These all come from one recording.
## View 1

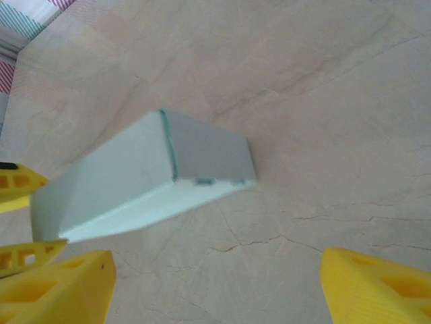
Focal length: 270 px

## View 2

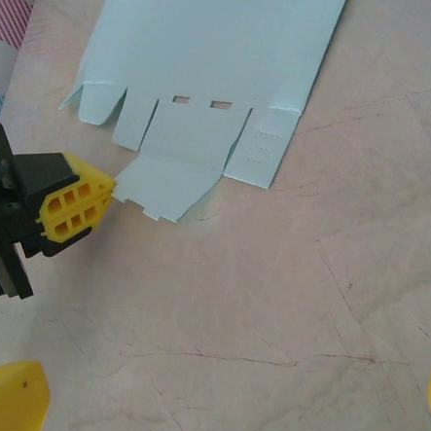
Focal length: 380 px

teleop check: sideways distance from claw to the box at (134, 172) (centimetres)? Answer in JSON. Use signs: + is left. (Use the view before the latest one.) {"left_cm": 4.6}
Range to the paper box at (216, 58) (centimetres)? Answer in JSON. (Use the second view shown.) {"estimate_cm": 26.8}
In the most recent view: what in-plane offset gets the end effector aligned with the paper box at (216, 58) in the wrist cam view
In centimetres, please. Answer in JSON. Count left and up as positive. {"left_cm": 1.3, "up_cm": 6.5}
